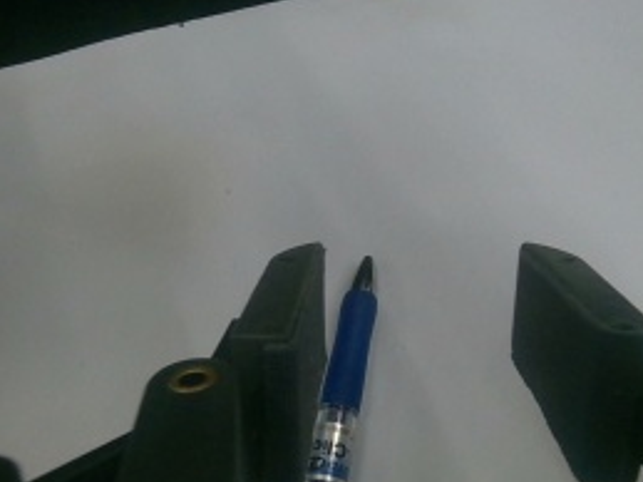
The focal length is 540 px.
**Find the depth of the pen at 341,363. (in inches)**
roughly 6.2 in

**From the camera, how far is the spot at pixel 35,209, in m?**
roughly 0.211 m

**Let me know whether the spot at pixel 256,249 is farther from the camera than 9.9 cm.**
yes

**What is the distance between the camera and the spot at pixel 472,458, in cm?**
roughly 14.5 cm

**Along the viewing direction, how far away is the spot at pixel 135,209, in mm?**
roughly 208 mm

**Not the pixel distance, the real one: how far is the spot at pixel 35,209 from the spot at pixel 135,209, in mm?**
roughly 38 mm

